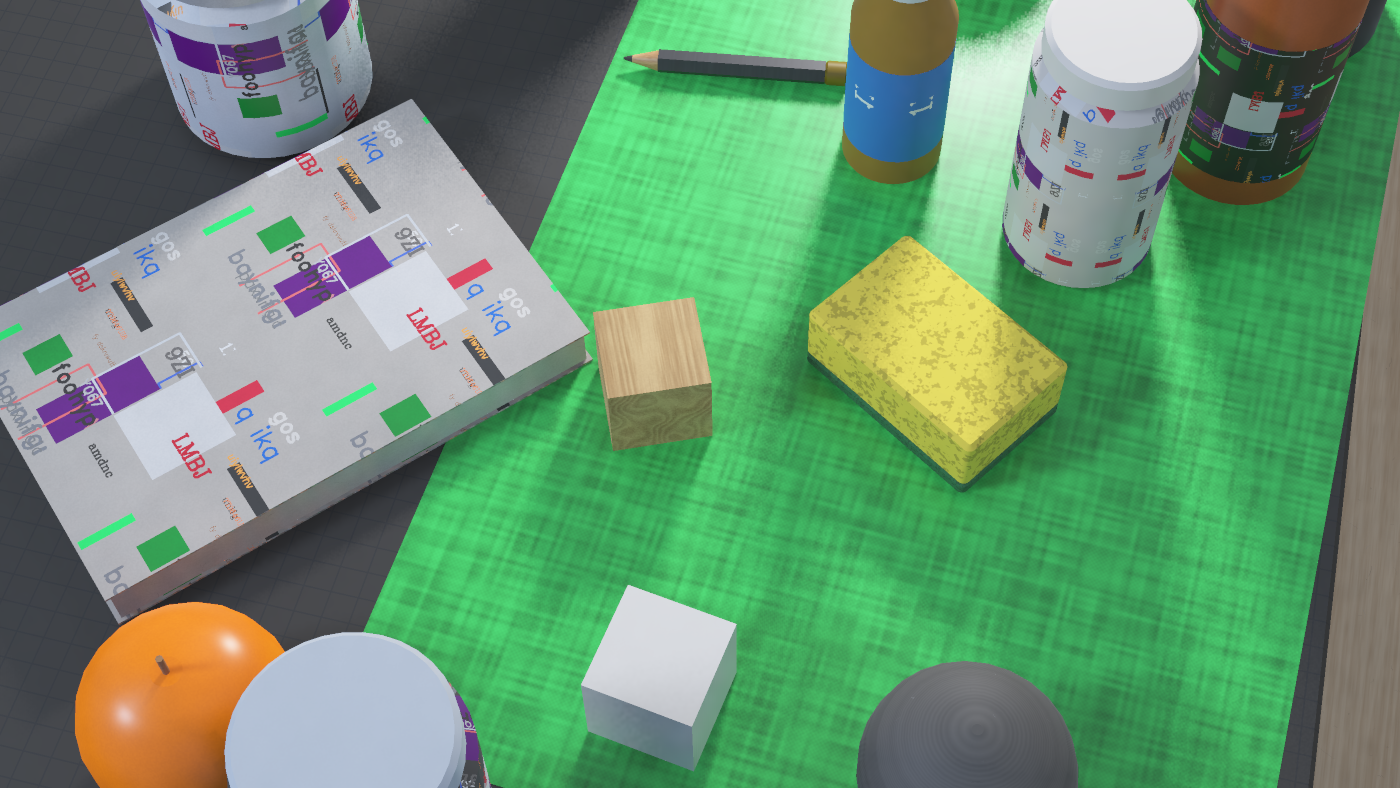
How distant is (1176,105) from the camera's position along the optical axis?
761 mm

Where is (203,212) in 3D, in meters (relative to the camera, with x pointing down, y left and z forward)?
(-0.074, 0.202, 0.853)

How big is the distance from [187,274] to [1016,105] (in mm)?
355

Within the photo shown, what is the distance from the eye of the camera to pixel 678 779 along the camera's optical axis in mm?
745

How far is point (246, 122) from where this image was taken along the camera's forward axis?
86.6 centimetres

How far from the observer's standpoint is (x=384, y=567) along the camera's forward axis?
79.1cm

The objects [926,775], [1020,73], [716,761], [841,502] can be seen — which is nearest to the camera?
[926,775]

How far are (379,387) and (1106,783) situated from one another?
309 mm

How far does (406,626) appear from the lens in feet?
2.55

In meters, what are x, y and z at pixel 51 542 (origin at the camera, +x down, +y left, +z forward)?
(0.056, 0.247, 0.799)

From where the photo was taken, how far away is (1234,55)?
804 mm

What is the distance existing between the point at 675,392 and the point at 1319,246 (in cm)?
28.1

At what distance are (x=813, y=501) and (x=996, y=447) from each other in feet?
0.24

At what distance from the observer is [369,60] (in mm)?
902

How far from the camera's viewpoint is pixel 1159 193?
2.653ft

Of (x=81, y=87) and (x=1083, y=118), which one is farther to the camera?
(x=81, y=87)

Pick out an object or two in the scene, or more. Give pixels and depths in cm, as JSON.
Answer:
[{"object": "cube", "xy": [654, 373], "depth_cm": 78.8}, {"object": "jar", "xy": [1099, 136], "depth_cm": 76.4}]

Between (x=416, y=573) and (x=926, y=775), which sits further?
(x=416, y=573)
